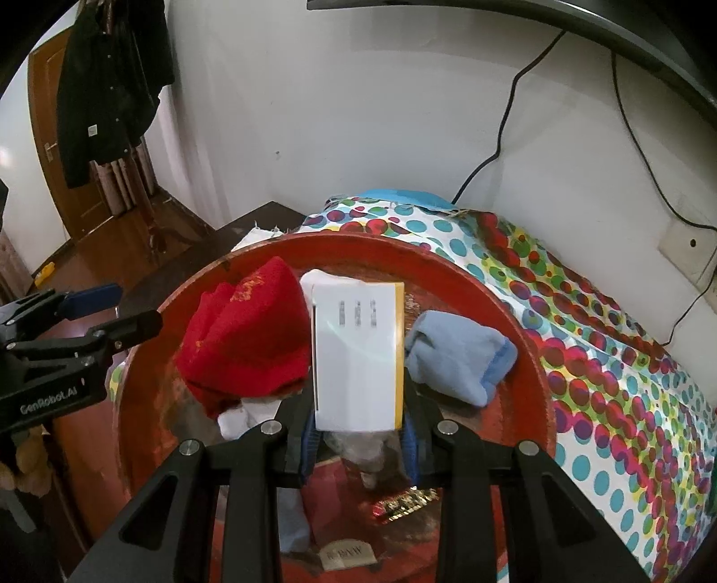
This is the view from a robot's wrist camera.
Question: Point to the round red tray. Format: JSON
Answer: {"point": [533, 381]}

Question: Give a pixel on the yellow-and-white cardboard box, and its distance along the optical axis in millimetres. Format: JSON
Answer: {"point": [356, 354], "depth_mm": 87}

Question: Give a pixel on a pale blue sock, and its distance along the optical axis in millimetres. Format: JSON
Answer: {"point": [457, 356], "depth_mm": 171}

